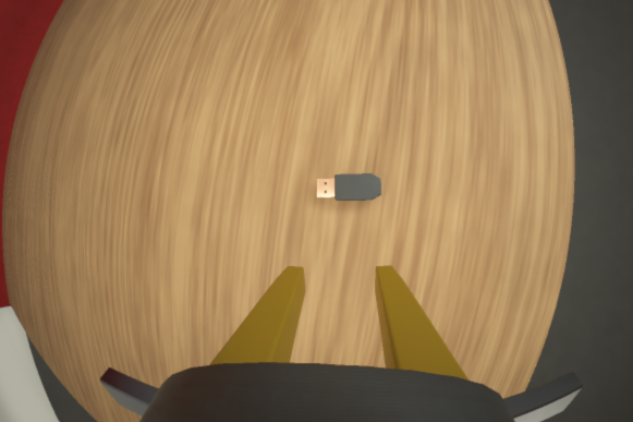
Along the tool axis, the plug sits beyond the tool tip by 0.07 meters.
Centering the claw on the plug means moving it 0.00 meters to the right and 0.02 meters up.
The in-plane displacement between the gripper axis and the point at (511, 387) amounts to 0.14 meters to the right and 0.13 meters down.
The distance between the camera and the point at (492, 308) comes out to 0.16 meters.
